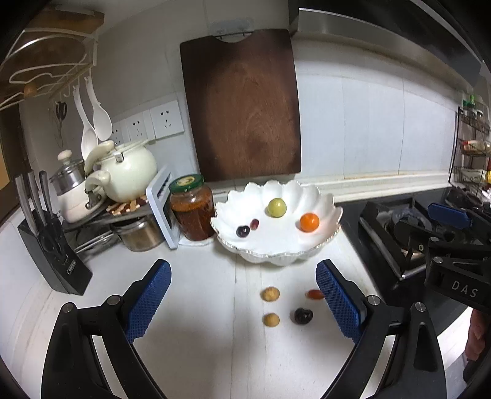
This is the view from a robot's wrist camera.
A robot ignoring depth compares the image sizes of the red fruit near (314, 294) and the green fruit near (277, 207). Would it overestimate or underestimate the true size of the red fruit near (314, 294) relative to the green fruit near (277, 207)? -> overestimate
If the green fruit near (277, 207) were used as a stand-in for the size of the sauce jar, would that underestimate or overestimate the size of the sauce jar? -> underestimate
A sideways reach starts at the kettle and ends at the dark cherry near (243, 231). Which image direction is that, right or left? -> right
Picture this frame reflected across its vertical center line. On which side of the dark cherry near (243, 231), right or left, does the kettle land? -> right
Which way could the sauce jar slide in the image and risk hitting the red fruit near (314, 294), right or left? -> right
If I tell you to grab whichever is farther right in the image, which do you take, the sauce jar or the green fruit near (277, 207)? -> the green fruit
